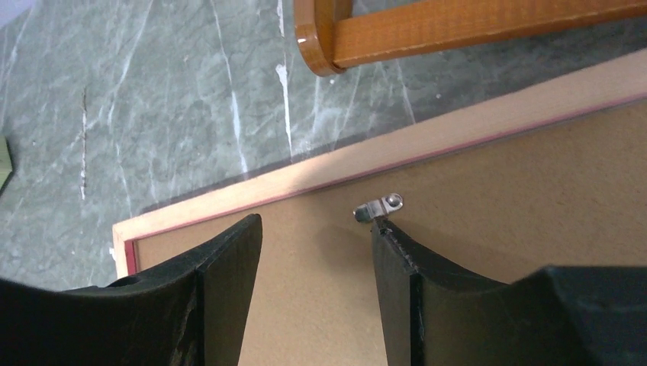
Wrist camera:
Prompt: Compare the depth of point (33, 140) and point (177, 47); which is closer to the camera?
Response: Point (177, 47)

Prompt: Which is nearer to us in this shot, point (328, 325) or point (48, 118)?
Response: Point (328, 325)

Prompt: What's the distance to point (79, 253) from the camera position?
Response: Approximately 0.294 metres

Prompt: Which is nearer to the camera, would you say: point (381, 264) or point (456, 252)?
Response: Point (381, 264)

